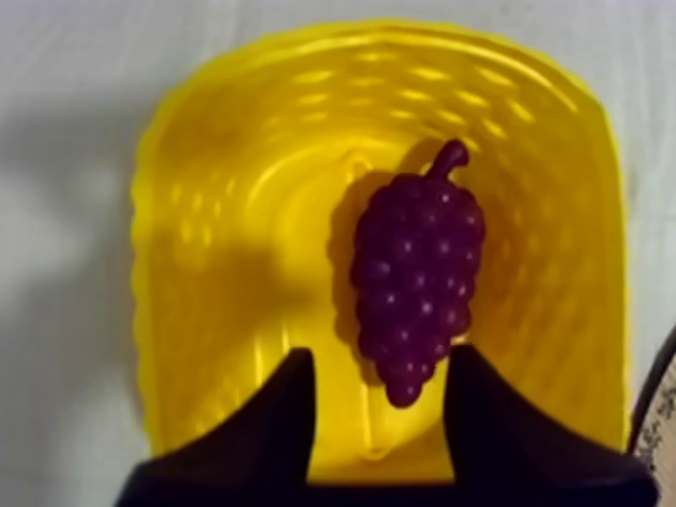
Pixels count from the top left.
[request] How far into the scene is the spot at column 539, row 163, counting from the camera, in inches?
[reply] I'd estimate 9.2 in.
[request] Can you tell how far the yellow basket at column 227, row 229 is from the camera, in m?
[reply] That's 0.267 m.
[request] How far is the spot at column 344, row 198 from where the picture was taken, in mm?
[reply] Looks like 291 mm.
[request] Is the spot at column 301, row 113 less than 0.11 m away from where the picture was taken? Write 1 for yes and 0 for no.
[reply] 0
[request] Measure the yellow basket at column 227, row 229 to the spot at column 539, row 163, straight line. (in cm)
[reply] Estimated: 15.9 cm.
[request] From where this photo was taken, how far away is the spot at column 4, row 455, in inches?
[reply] Its depth is about 11.0 in.
